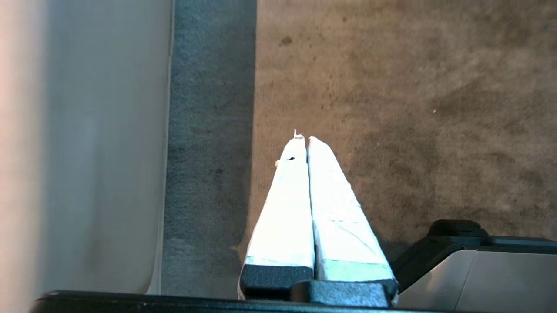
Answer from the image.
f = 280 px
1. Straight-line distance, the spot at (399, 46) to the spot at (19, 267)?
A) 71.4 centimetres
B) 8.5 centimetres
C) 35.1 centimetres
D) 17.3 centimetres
A)
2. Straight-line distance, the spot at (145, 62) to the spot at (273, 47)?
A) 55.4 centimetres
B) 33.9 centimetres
B)
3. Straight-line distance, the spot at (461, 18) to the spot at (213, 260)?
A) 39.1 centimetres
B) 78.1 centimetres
B)
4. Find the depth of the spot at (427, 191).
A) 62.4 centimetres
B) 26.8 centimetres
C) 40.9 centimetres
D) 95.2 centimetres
A)
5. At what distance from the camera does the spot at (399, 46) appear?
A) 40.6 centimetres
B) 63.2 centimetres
B)
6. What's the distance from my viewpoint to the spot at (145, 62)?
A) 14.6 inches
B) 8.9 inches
A)
